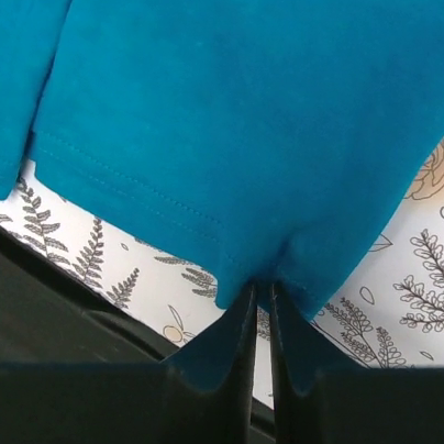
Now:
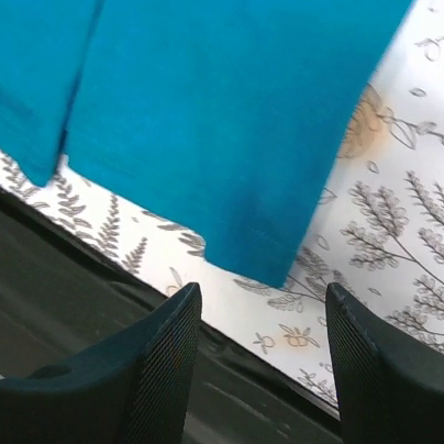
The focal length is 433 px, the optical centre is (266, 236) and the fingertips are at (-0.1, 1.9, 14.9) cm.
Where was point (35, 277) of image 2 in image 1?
out of view
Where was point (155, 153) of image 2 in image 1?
[155, 171]
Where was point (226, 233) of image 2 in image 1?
[246, 277]
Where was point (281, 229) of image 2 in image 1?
[318, 276]
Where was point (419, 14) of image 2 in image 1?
out of view
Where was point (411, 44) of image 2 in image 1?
out of view
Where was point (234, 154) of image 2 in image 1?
[264, 183]
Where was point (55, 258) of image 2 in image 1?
[21, 280]
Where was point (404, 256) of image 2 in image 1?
out of view
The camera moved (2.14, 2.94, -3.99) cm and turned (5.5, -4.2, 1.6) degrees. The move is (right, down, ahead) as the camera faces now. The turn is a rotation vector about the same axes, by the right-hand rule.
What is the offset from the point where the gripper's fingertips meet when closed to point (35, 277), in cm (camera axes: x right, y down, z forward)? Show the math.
Same point in image 1: out of view, so can't triangulate
Estimated depth ≈ 24.9 cm
Right of the camera = (x - centre x) × depth / focal length = (35 - 266) × 24.9 / 433 = -13.3 cm
Down from the camera = (y - centre y) × depth / focal length = (277 - 236) × 24.9 / 433 = 2.4 cm
From the fingertips = (right, down, depth) - fingertips = (-13.3, 2.4, 24.9) - (-0.1, 1.9, 14.9) = (-13.2, 0.5, 10.0) cm
Between the fingers? no
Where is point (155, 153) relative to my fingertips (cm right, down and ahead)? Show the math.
Same point in image 1: (155, 171)
Lens distortion: small
With the camera's turn undone = (155, 171) rotated by (-5.5, 4.2, -1.6) degrees = (188, 216)
Shift in y = 216 - 153 = 63 px
Pixels from centre = 216 - 236 = -20 px
Depth = (focal length × move down - pixels from centre × move ahead) / shift = (433 × 2.94 - (-20) × (-3.99)) / 63 = (1273.02 - 79.8) / 63 = 1193.22 / 63 = 18.9 cm
Right of the camera = (x - centre x) × depth / focal length = (155 - 266) × 18.9 / 433 = -4.8 cm
Down from the camera = (y - centre y) × depth / focal length = (153 - 236) × 18.9 / 433 = -3.6 cm
From the fingertips = (right, down, depth) - fingertips = (-4.8, -3.6, 18.9) - (-0.1, 1.9, 14.9) = (-4.7, -5.5, 4.0) cm
Between the fingers? no
